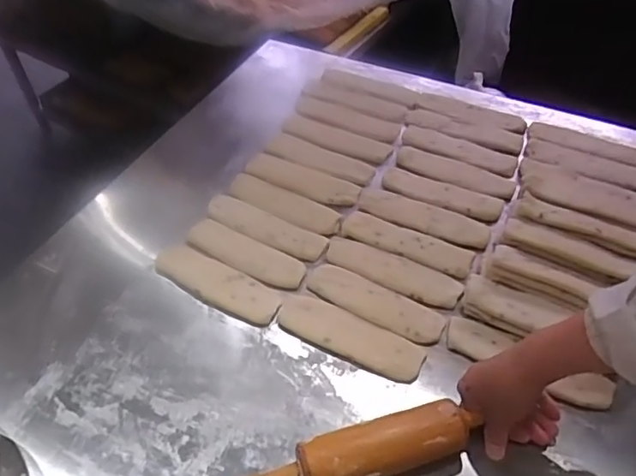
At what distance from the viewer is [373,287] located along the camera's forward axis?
0.70m

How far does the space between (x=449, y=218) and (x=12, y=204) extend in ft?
6.42

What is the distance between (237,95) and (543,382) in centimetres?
76.5

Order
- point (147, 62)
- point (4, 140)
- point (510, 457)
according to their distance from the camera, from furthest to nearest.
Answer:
point (4, 140) → point (147, 62) → point (510, 457)

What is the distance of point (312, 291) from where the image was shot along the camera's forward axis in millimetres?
710

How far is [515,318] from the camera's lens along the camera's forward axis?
65.2cm

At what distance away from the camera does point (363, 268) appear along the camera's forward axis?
0.73m

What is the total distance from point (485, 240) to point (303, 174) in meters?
0.30

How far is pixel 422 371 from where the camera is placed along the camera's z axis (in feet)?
2.06

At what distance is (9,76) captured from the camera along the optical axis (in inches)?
80.64

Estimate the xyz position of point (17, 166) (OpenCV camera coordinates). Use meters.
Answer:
(-1.192, -0.284, 2.140)

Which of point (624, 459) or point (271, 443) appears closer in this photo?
point (271, 443)

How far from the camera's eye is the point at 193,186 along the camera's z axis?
86.3 centimetres

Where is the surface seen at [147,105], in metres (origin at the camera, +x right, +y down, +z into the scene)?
(-0.560, -0.436, 1.776)

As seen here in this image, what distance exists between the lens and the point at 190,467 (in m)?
0.56

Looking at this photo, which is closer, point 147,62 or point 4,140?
point 147,62

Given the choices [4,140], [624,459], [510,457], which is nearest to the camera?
[510,457]

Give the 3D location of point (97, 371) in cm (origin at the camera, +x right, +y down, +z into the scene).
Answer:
(-25.9, 15.8, 63.4)

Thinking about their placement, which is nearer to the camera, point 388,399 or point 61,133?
point 388,399

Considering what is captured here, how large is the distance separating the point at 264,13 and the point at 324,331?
886mm

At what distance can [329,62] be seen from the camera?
109.2 cm

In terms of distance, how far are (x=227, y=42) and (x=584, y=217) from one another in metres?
0.91

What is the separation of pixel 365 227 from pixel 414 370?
0.23m
